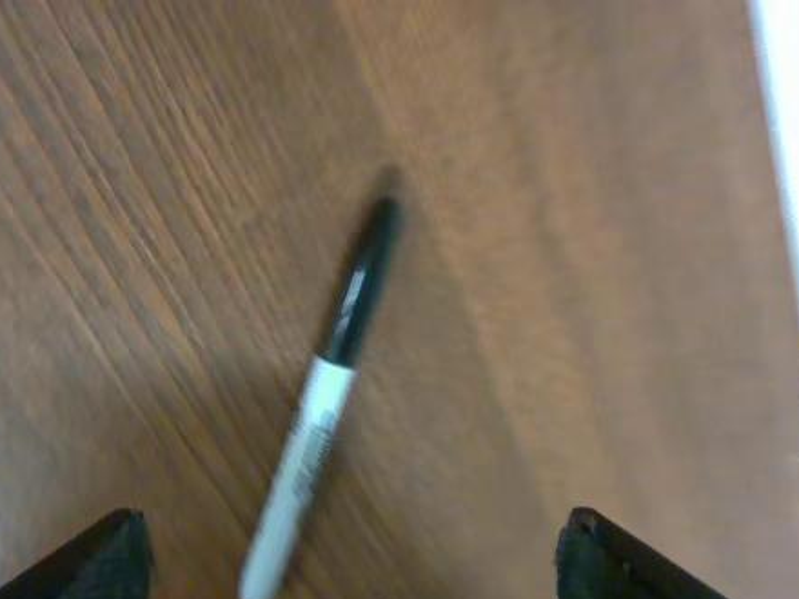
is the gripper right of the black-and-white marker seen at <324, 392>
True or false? True.
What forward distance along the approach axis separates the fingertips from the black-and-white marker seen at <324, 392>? About 8.7 centimeters.
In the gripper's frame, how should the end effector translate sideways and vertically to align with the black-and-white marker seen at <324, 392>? 1.2 centimeters left and 2.8 centimeters down.
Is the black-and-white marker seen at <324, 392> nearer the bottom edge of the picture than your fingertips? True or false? False.
